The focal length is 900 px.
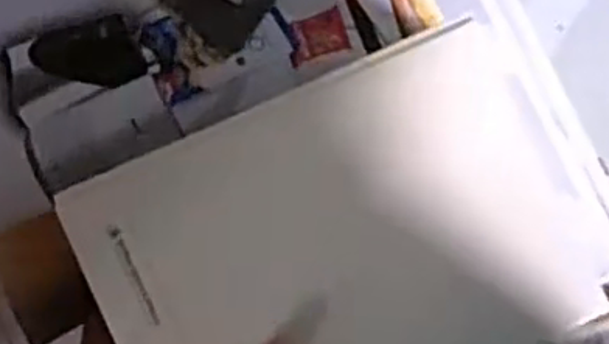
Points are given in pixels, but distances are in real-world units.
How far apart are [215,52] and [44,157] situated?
108mm

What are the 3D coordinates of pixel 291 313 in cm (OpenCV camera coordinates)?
(-0.6, 6.6, 42.0)

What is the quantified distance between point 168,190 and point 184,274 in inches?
1.56

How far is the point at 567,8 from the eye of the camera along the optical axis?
1.652 ft

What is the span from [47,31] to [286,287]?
193 mm

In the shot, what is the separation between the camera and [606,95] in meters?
0.505

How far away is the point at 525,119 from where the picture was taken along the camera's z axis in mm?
501

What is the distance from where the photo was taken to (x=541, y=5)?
50.3cm

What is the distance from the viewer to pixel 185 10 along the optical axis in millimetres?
486

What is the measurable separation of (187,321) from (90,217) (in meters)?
0.065

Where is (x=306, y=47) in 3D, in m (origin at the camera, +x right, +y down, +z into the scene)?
(0.001, -0.068, 0.495)

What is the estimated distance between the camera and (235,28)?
0.489 meters

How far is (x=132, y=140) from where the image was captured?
48.9 cm

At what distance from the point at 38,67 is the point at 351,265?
7.94 inches

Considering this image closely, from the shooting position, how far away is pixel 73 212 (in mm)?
413

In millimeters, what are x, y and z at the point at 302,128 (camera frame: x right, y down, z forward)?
(-1, -20, 424)

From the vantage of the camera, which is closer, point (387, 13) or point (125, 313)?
point (125, 313)

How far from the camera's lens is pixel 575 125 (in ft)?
1.655

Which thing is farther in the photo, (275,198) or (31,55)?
(31,55)

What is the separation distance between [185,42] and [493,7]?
6.70 inches
